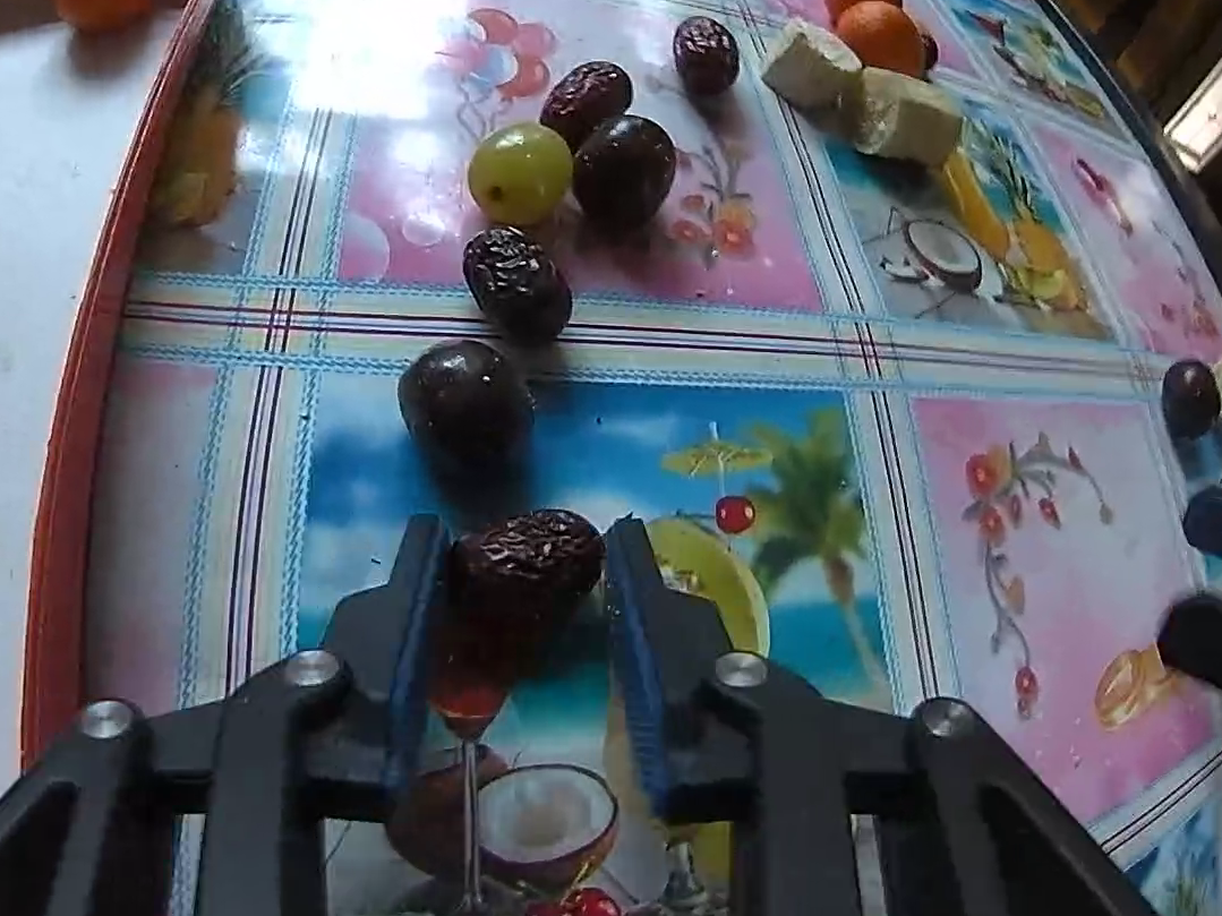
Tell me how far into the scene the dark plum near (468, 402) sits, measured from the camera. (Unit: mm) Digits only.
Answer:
123
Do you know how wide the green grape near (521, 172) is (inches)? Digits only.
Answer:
1.0
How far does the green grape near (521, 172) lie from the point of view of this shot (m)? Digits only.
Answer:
0.154
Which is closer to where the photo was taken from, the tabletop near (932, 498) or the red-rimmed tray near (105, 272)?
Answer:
red-rimmed tray
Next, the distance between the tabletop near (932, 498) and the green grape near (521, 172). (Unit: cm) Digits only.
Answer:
12.8
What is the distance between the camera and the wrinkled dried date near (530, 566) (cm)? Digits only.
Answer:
11.4
